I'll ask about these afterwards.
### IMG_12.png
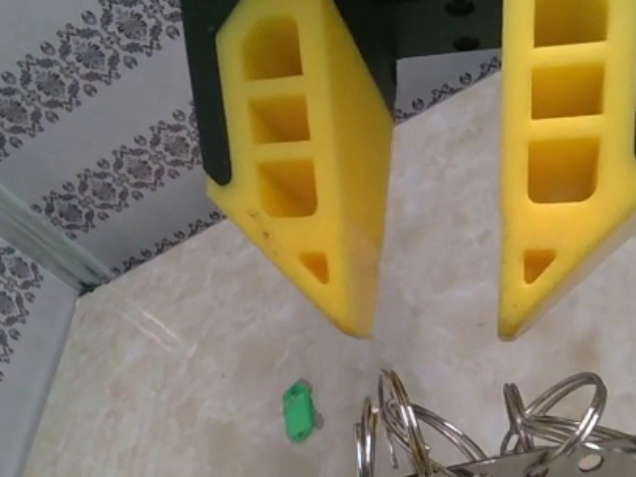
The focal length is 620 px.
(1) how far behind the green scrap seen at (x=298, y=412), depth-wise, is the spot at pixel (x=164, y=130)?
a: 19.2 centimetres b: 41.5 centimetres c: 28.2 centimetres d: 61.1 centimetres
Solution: c: 28.2 centimetres
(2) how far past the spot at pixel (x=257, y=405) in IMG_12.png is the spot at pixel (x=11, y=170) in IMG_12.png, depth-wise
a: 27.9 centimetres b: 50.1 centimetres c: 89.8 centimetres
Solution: a: 27.9 centimetres
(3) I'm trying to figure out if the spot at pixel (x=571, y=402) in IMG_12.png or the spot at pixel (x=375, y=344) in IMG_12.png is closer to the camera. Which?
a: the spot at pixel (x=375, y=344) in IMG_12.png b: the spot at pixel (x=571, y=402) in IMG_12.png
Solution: b: the spot at pixel (x=571, y=402) in IMG_12.png
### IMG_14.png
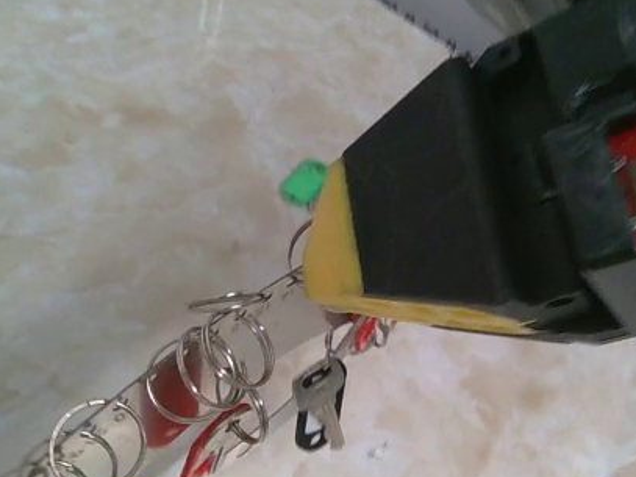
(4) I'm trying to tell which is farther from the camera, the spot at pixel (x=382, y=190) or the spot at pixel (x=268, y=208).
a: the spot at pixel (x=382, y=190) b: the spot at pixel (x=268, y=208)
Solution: b: the spot at pixel (x=268, y=208)
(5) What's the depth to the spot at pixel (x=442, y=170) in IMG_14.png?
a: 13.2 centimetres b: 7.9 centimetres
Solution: a: 13.2 centimetres
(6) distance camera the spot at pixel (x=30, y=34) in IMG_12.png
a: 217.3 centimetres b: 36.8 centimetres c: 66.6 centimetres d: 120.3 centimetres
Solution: c: 66.6 centimetres
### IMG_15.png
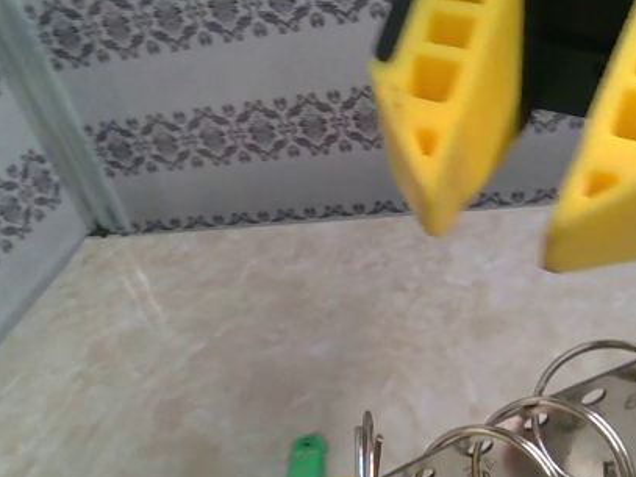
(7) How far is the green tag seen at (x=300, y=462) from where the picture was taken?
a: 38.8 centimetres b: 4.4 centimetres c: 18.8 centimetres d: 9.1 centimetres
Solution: a: 38.8 centimetres
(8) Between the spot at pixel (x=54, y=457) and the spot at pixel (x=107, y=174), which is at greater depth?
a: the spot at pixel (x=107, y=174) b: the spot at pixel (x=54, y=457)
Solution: a: the spot at pixel (x=107, y=174)
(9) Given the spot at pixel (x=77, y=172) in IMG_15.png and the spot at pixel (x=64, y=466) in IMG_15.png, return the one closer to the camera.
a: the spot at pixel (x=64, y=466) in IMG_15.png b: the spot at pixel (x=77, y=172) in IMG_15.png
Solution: a: the spot at pixel (x=64, y=466) in IMG_15.png
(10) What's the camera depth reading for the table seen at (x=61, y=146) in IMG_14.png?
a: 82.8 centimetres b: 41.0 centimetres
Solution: b: 41.0 centimetres
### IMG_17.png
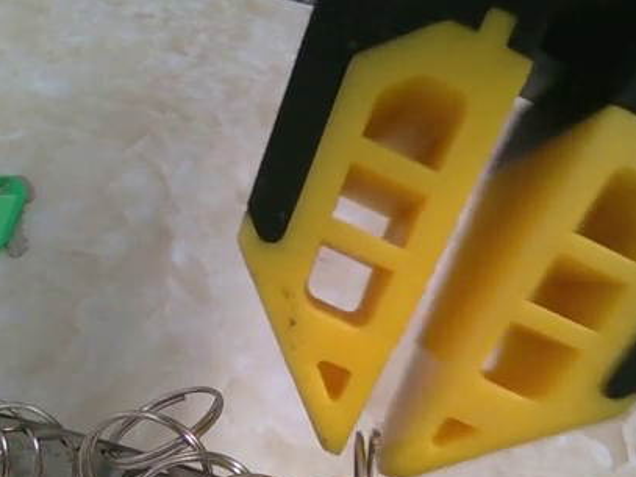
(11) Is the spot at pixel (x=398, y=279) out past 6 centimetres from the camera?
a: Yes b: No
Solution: a: Yes
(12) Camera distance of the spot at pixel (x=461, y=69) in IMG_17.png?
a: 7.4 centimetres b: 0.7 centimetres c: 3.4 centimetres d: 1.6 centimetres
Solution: a: 7.4 centimetres
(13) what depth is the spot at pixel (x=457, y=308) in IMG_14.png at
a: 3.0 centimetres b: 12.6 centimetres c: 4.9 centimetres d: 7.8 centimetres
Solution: b: 12.6 centimetres
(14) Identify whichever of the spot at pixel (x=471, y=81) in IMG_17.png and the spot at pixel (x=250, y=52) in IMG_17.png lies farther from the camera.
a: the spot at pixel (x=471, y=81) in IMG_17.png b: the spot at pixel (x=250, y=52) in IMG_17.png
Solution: b: the spot at pixel (x=250, y=52) in IMG_17.png
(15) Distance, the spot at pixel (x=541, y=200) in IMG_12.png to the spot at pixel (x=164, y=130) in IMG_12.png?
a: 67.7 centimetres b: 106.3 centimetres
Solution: a: 67.7 centimetres
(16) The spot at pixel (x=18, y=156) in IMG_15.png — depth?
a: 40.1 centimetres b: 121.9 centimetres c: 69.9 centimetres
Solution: c: 69.9 centimetres
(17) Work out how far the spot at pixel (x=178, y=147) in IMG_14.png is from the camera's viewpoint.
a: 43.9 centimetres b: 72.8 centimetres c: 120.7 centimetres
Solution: a: 43.9 centimetres
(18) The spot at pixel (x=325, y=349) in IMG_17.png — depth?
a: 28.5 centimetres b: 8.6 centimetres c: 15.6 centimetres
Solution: b: 8.6 centimetres
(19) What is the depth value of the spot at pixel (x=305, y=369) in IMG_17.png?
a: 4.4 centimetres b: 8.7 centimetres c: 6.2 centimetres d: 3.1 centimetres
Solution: b: 8.7 centimetres
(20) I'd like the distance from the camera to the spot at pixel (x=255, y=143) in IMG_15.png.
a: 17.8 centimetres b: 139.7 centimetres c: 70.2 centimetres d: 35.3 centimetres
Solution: c: 70.2 centimetres
